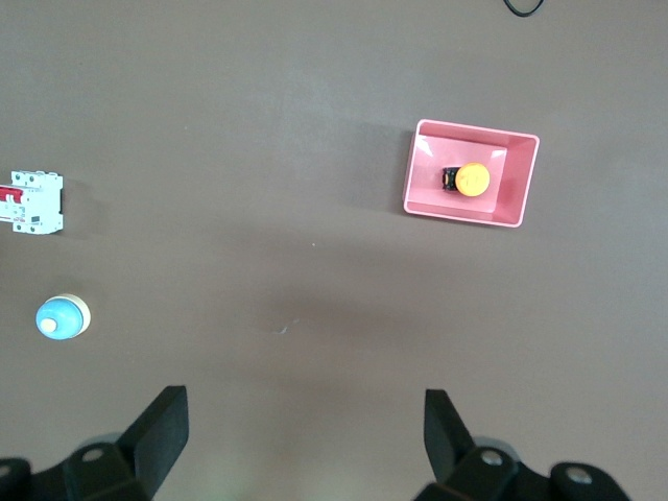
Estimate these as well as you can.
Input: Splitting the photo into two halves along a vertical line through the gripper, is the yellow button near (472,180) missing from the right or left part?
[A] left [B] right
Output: [A] left
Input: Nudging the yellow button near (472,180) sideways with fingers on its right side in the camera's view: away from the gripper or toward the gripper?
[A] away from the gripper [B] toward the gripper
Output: [B] toward the gripper
